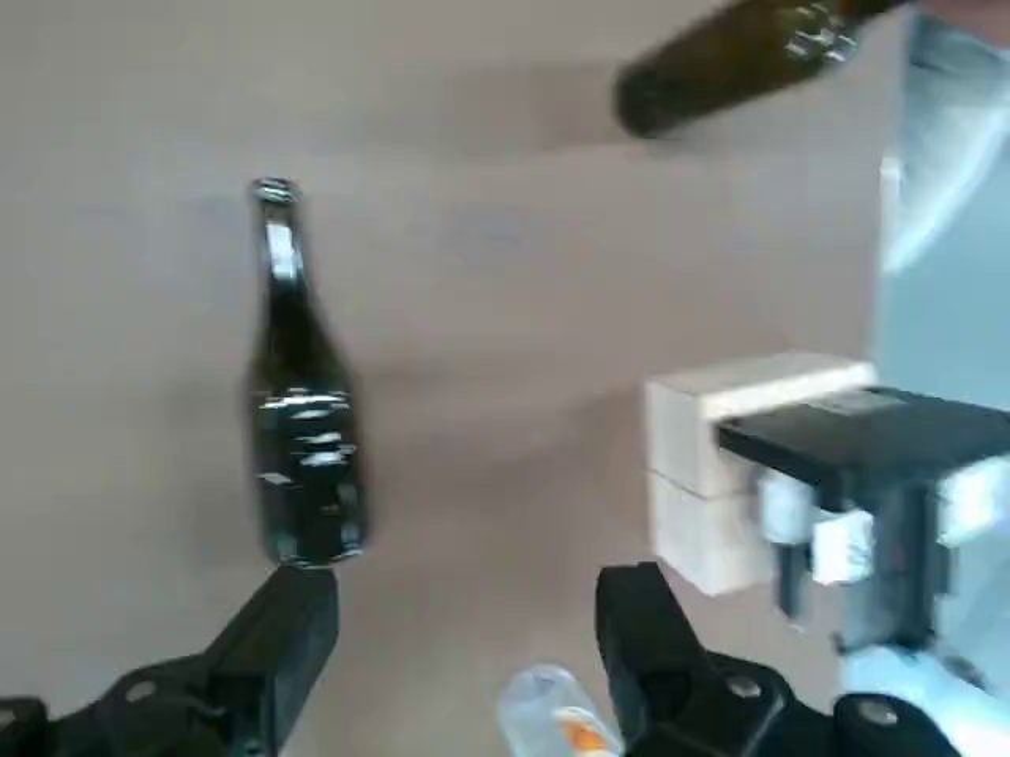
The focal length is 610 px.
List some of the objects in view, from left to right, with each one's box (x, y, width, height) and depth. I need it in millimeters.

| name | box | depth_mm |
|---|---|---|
| clear plastic bottle | [499, 664, 124, 93] | 594 |
| white wooden block | [645, 353, 231, 145] | 572 |
| white wooden block | [649, 472, 124, 123] | 569 |

